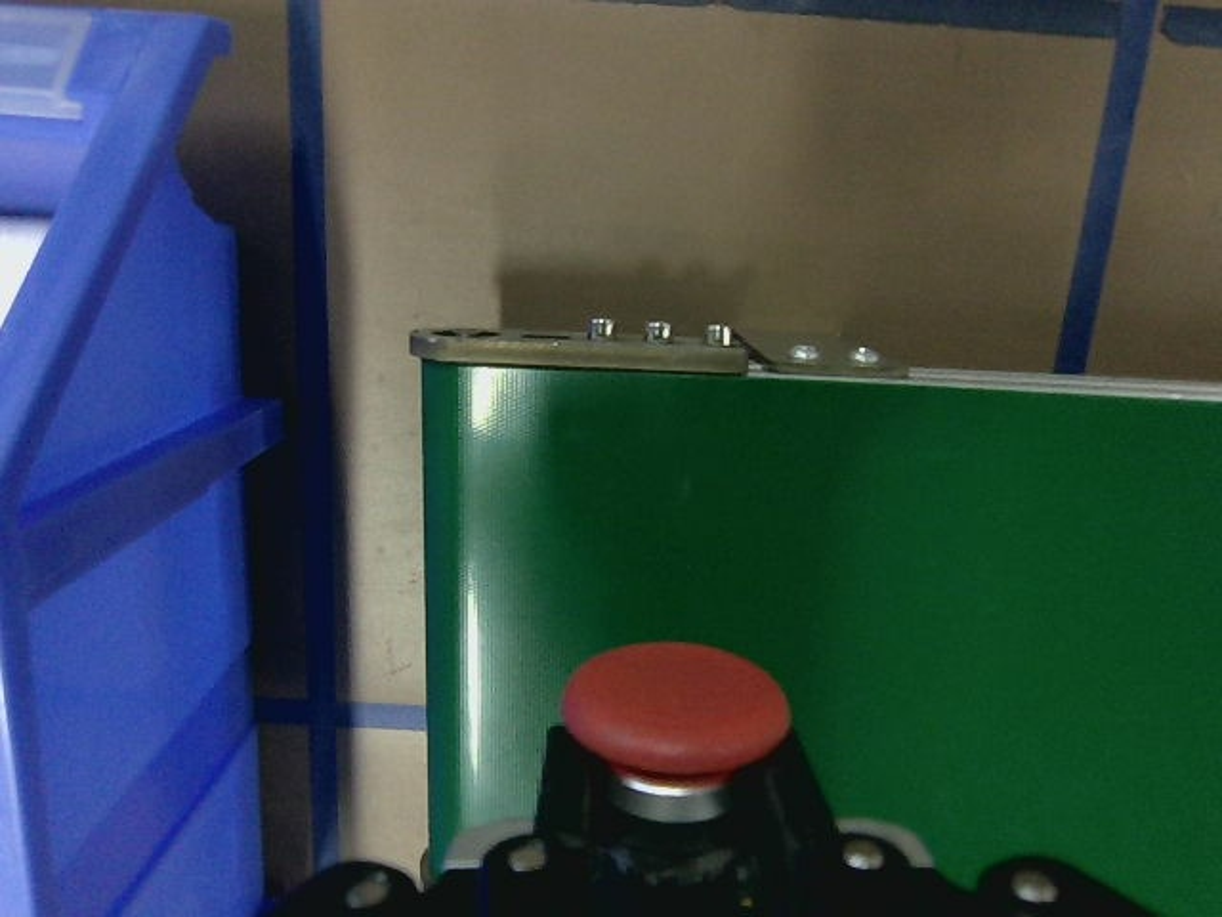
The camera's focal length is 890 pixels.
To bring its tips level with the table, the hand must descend 13.9cm.
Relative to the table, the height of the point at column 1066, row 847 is 7.2cm.
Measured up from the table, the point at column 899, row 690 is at 7.1cm.
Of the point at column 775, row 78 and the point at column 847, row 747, the point at column 775, row 78 is lower.
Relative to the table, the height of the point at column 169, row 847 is 7.0cm.
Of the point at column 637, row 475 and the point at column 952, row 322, the point at column 952, row 322 is lower.
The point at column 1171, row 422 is 6.9cm above the table.
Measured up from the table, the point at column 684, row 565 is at 7.0cm.
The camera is 27.9cm above the table.
